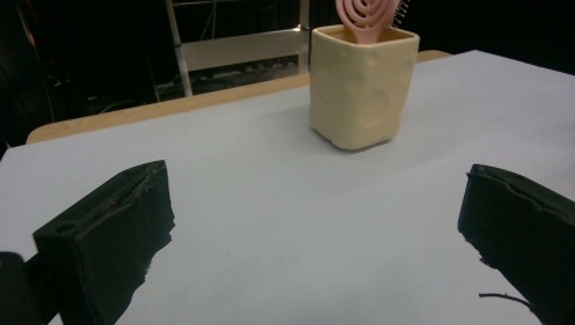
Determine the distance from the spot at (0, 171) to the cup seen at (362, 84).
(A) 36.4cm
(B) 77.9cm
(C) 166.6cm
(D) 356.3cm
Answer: (A) 36.4cm
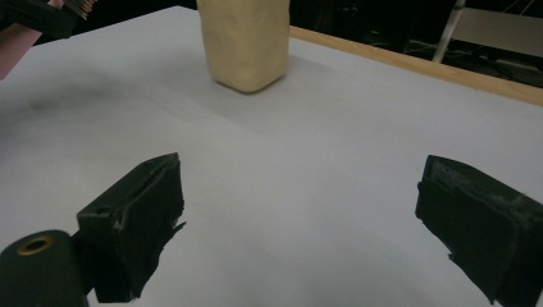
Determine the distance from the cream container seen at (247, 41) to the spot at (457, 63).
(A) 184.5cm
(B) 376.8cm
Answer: (A) 184.5cm
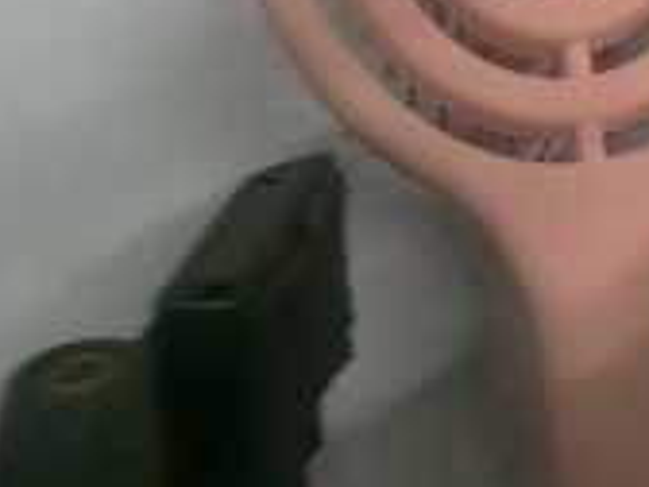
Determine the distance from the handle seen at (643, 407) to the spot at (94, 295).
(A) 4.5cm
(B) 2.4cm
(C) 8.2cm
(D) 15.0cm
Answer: (C) 8.2cm
